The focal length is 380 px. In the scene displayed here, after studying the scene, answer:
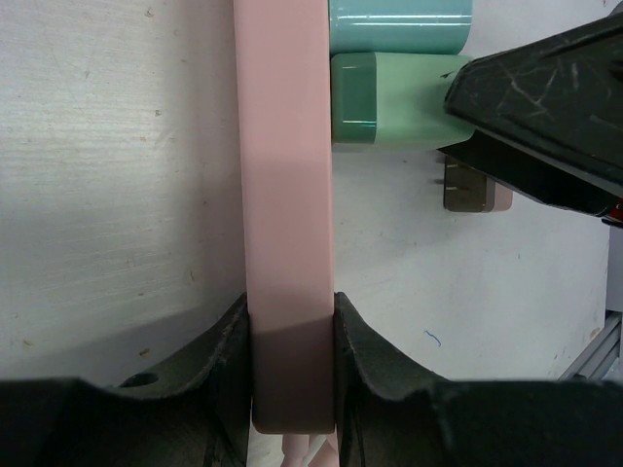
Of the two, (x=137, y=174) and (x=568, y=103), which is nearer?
(x=568, y=103)

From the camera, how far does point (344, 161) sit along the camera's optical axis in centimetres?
18.0

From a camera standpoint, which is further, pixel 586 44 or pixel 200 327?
pixel 200 327

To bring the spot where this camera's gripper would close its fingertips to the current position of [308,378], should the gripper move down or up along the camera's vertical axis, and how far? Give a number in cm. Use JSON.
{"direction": "down", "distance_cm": 2.0}

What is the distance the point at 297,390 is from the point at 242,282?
48 millimetres

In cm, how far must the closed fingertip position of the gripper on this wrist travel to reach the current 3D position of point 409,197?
10.1

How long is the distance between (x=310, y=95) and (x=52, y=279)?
3.59 inches

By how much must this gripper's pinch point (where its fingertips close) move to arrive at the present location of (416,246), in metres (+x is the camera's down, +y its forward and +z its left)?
(-0.019, 0.075, -0.066)

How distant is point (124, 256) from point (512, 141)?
0.117m

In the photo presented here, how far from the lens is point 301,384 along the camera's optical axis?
12.0 cm

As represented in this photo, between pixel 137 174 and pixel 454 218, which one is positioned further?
pixel 454 218

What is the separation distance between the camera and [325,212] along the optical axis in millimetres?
112

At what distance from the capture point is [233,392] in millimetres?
101

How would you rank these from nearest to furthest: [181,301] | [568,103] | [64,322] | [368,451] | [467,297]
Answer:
[368,451] < [568,103] < [64,322] < [181,301] < [467,297]

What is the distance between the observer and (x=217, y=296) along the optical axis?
0.468ft

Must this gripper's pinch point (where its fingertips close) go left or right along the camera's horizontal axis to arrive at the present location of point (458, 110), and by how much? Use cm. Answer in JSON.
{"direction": "right", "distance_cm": 4.3}

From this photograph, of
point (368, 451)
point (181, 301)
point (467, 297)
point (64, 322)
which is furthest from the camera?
point (467, 297)

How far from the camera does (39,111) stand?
10.4 cm

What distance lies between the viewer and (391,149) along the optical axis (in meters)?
0.128

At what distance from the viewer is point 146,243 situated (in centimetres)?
12.5

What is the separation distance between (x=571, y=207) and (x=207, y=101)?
0.157m

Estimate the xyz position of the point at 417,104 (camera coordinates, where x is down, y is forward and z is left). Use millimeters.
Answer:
(-40, 115, -30)

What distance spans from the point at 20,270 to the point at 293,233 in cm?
7.6

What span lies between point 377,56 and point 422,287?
152 mm

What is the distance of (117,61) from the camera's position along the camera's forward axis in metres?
0.115

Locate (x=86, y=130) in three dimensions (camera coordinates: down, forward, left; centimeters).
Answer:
(-3.1, 11.1, 6.9)

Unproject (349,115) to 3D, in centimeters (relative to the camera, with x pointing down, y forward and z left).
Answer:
(-3.6, 11.3, -1.0)
